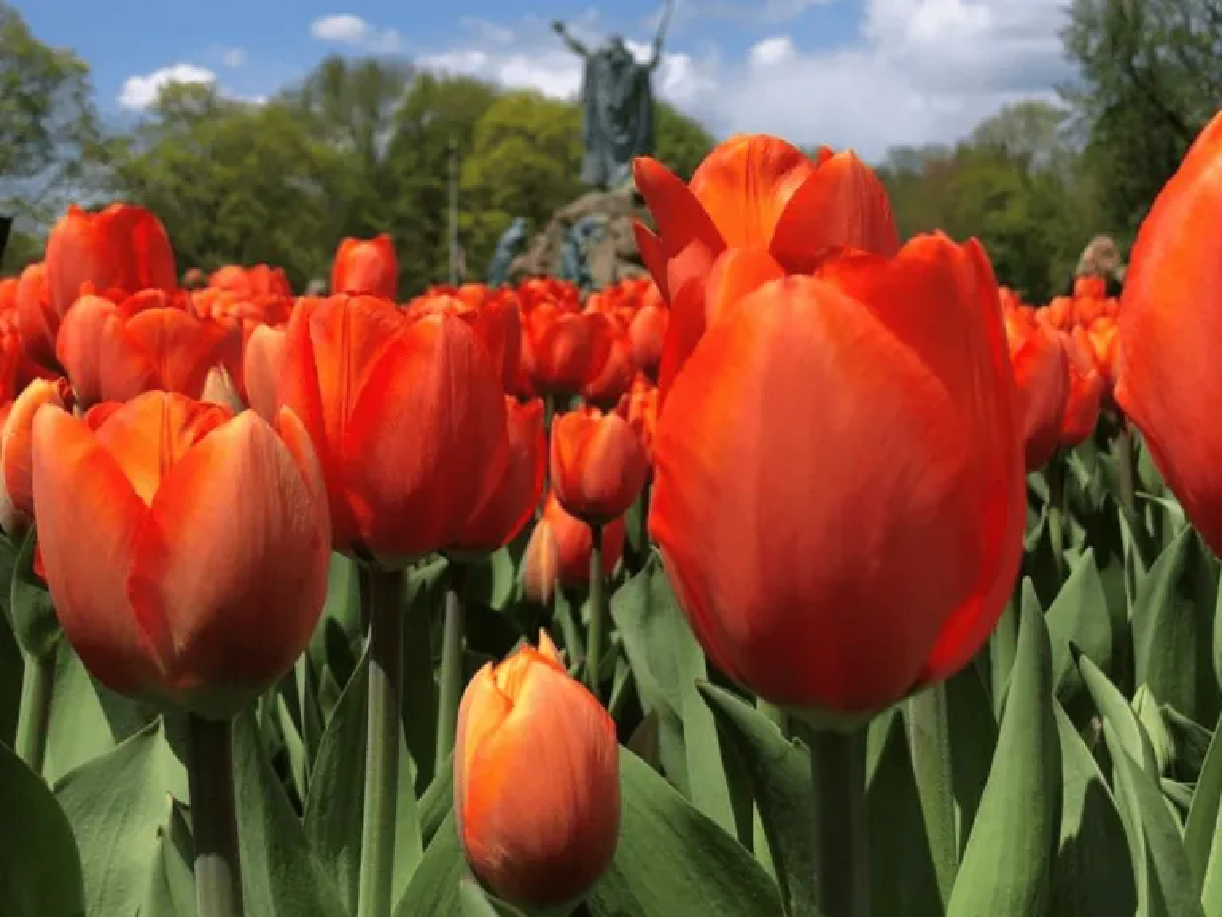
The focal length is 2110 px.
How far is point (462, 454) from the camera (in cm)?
47.6
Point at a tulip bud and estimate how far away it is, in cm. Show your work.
Pixel: (537, 780)
Edge pixels: (524, 647), (546, 905)
Span in pixels = sqrt((546 - 524)^2 + (905 - 647)^2) = 259 px
Physical span ≈ 4.9 cm
Distance = focal length * physical span / span in pixels = 2110 * 4.9 / 259 = 39.9 cm
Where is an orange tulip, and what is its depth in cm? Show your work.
Pixel: (845, 479)
Edge pixels: (797, 704), (912, 241)
Span in pixels = sqrt((912 - 797)^2 + (704 - 241)^2) = 477 px
Physical span ≈ 7.4 cm
Distance = focal length * physical span / span in pixels = 2110 * 7.4 / 477 = 32.7 cm
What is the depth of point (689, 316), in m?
0.344
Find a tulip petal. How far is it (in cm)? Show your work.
Pixel: (233, 561)
Edge pixels: (226, 688), (245, 411)
Span in pixels = sqrt((245 - 226)^2 + (688 - 411)^2) = 278 px
Physical span ≈ 5.1 cm
Distance = focal length * physical span / span in pixels = 2110 * 5.1 / 278 = 38.7 cm
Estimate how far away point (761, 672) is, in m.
0.339
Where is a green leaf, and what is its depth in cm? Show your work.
Pixel: (1017, 795)
Edge pixels: (998, 916), (1030, 591)
Span in pixels = sqrt((1030 - 998)^2 + (916 - 591)^2) = 327 px
Physical span ≈ 6.9 cm
Distance = focal length * physical span / span in pixels = 2110 * 6.9 / 327 = 44.5 cm
